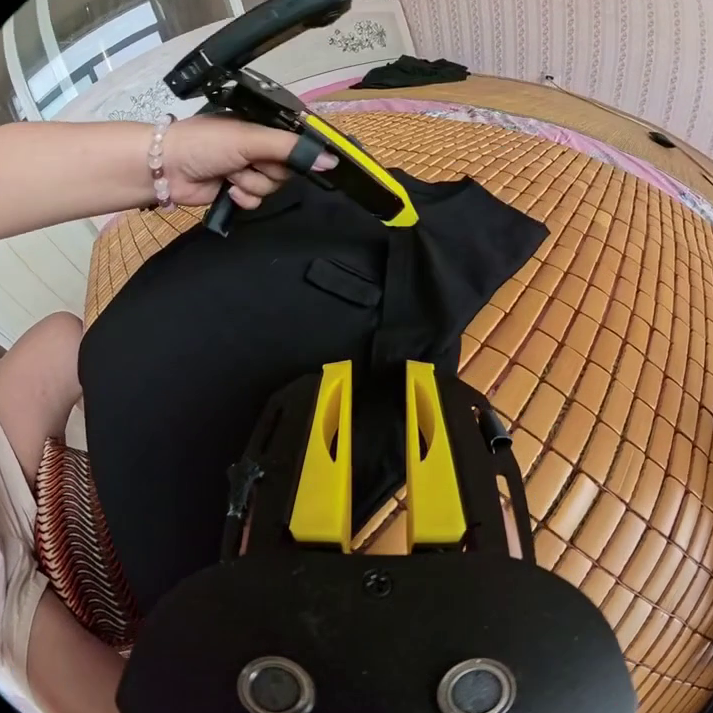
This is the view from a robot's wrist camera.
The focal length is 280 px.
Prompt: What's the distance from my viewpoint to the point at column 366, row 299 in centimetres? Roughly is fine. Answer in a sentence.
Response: Seen from the camera, the point at column 366, row 299 lies at a depth of 25 cm.

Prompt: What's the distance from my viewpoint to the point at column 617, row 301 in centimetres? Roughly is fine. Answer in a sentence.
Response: Seen from the camera, the point at column 617, row 301 lies at a depth of 20 cm.

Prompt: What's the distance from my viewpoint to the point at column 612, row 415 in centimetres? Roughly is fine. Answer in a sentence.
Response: Seen from the camera, the point at column 612, row 415 lies at a depth of 15 cm.

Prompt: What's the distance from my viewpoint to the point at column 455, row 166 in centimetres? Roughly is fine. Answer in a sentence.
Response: Seen from the camera, the point at column 455, row 166 lies at a depth of 37 cm.

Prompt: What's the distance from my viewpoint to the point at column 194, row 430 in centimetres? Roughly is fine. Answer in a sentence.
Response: Seen from the camera, the point at column 194, row 430 lies at a depth of 22 cm.

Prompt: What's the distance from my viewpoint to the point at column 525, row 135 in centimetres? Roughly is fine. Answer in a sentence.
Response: Seen from the camera, the point at column 525, row 135 lies at a depth of 43 cm.

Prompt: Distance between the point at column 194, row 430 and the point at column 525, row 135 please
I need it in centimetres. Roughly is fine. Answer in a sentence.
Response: The distance separating the point at column 194, row 430 and the point at column 525, row 135 is roughly 78 cm.

